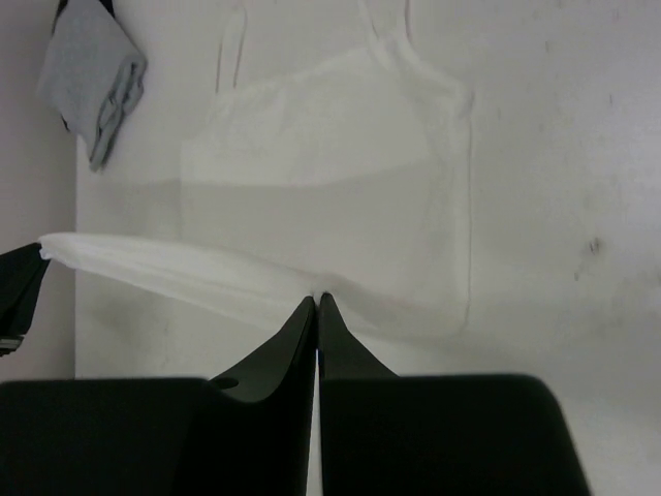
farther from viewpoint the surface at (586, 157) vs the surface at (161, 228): The surface at (161, 228)
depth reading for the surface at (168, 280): 215 mm
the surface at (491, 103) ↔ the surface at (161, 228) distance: 396 mm
